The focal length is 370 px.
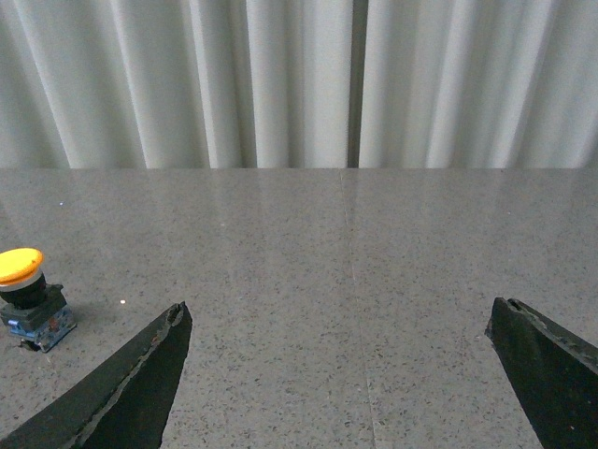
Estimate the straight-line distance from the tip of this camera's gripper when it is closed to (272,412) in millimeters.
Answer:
186

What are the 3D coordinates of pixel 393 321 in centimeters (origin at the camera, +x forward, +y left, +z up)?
(32.7, -8.3, -8.1)

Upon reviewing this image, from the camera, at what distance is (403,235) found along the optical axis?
457 mm

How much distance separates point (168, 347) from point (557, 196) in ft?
2.047

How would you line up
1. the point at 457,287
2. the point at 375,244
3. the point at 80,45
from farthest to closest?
the point at 80,45, the point at 375,244, the point at 457,287

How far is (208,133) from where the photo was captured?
2.098 ft

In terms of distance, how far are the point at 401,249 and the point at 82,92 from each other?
56.2 cm

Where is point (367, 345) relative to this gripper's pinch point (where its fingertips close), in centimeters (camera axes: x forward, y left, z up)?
(20.3, -4.8, -7.3)

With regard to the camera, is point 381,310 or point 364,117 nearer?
point 381,310

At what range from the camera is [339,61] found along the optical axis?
1.873 feet

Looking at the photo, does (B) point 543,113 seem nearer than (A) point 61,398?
No

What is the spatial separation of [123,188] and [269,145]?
248 millimetres

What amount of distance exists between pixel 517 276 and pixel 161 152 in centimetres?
57.3

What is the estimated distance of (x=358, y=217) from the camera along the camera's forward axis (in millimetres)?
498

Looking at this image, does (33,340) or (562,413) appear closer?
(562,413)

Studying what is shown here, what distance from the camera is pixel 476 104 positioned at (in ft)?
2.064

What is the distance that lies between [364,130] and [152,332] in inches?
23.61

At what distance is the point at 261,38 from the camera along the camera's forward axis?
0.560 metres

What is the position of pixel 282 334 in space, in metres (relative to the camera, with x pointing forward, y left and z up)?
(0.315, 0.014, -0.089)

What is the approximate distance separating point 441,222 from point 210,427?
37.1 cm

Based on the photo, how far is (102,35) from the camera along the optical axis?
578 mm

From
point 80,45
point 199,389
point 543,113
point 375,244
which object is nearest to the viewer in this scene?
point 199,389

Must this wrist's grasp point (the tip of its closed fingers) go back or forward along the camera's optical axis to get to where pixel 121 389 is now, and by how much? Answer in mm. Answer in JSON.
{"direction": "back", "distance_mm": 32}

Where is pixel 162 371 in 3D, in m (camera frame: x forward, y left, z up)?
(0.082, 0.031, -0.032)

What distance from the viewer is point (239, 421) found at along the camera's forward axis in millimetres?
247

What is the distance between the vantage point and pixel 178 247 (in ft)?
1.428

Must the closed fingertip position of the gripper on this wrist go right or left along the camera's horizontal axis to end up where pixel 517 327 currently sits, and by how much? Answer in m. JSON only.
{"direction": "right", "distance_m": 0.045}
